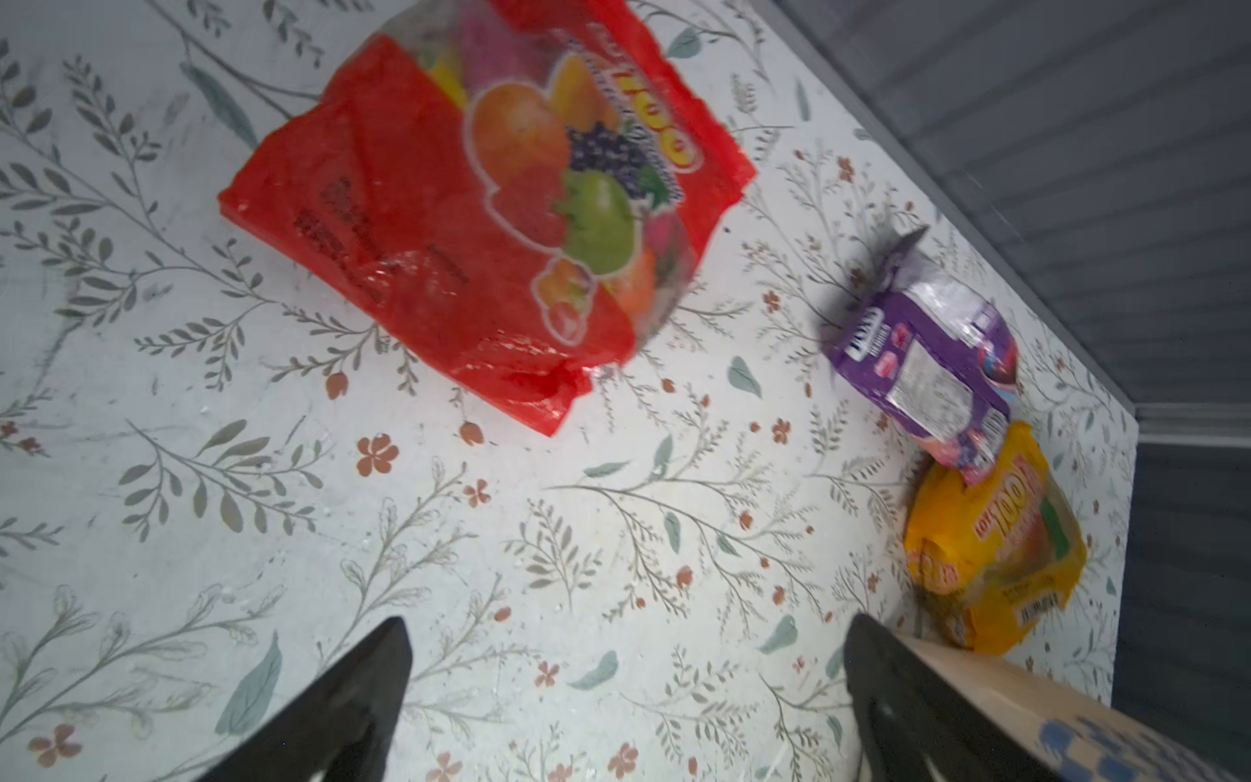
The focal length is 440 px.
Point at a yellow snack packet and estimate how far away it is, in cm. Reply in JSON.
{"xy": [992, 541], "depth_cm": 31.4}
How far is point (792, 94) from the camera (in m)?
0.306
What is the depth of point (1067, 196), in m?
0.385
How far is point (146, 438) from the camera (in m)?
0.156
